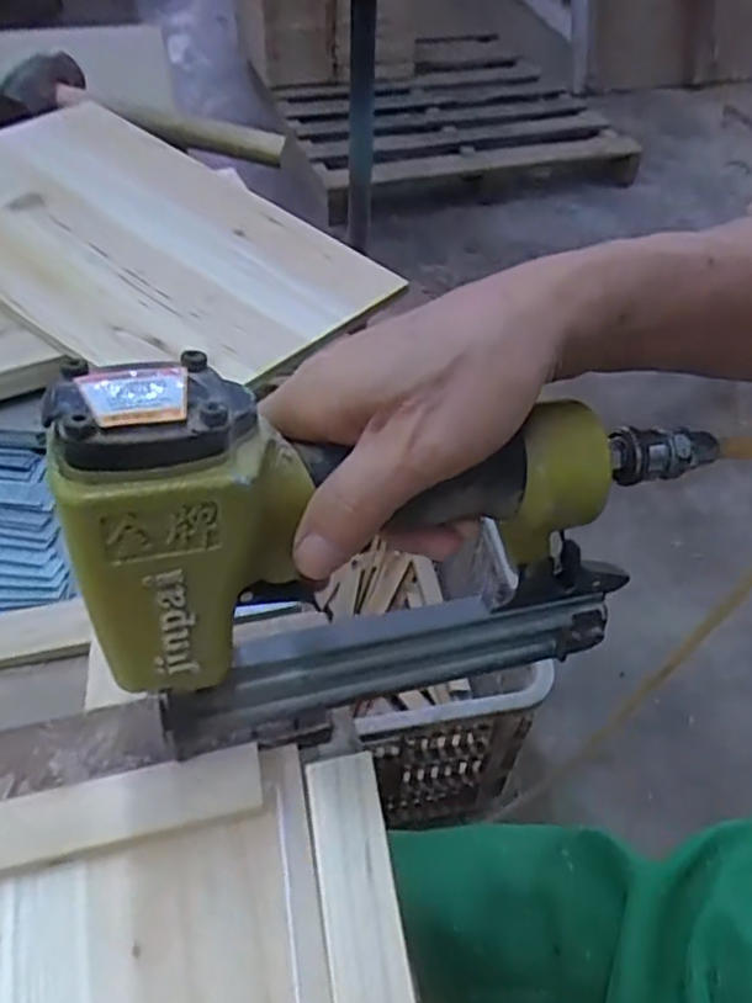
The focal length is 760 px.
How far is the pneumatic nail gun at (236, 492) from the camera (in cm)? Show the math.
Opposite edges: (86, 600), (716, 439)
Actual span: about 25.0 cm
Span in pixels = sqrt((716 - 86)^2 + (600 - 439)^2) = 650 px
Depth = focal length * actual span / span in pixels = 760 * 25.0 / 650 = 29.2 cm
